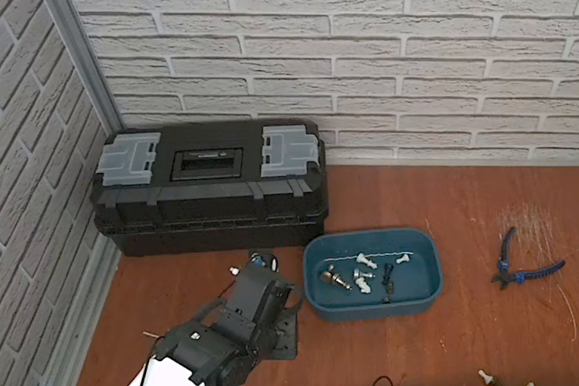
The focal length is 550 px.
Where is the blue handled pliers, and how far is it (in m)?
(504, 276), 1.032 m
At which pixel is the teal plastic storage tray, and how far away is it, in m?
(352, 276), 1.024 m
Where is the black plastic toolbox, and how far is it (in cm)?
(191, 188), 94.1 cm
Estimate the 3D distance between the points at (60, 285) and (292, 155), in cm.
48.5
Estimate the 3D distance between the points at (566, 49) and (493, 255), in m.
0.421
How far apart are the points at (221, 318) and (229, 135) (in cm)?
49.8
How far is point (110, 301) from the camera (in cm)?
101.9
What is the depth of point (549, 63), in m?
1.077
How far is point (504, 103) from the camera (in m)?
1.154
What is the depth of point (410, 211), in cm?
115.2
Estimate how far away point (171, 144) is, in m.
1.010
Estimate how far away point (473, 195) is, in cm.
117.7
